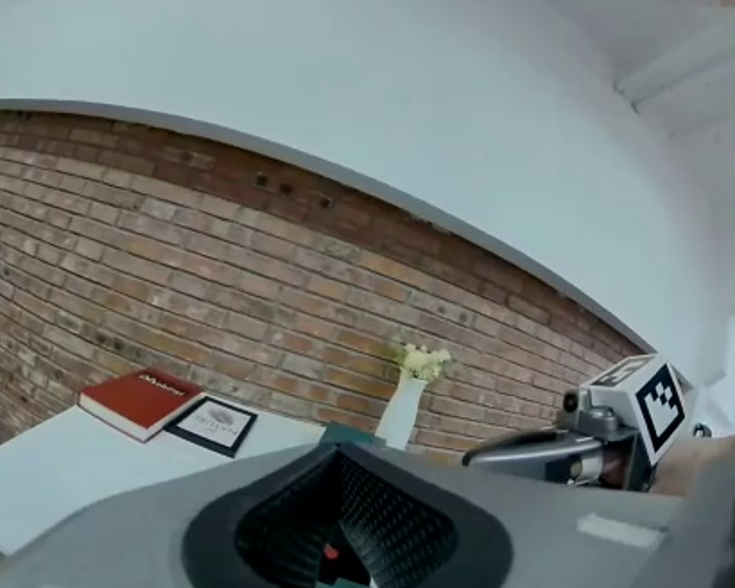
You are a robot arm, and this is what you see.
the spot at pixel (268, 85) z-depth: 23.3 inches
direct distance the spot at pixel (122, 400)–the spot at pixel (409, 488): 23.4 inches
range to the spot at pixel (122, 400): 14.8 inches
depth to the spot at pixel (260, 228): 27.9 inches
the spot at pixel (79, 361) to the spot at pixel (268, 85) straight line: 38.4 inches
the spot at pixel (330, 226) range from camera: 30.1 inches
